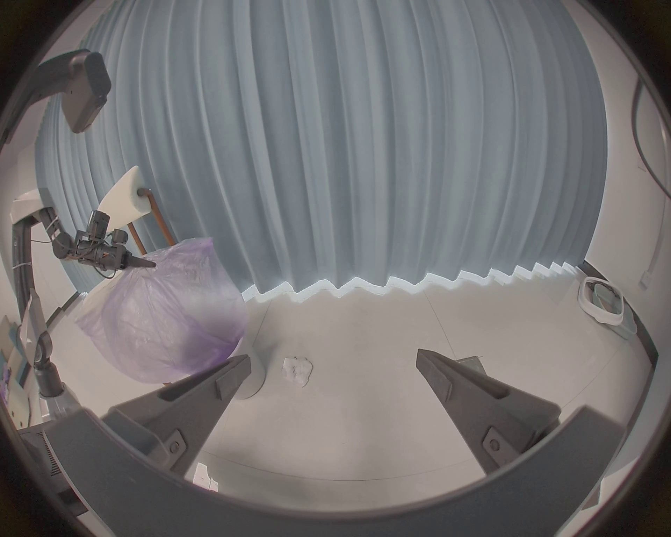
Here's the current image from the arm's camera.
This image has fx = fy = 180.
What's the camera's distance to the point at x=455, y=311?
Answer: 724 mm.
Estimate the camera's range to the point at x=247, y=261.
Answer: 816 mm.
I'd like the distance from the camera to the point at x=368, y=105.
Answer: 483 mm.
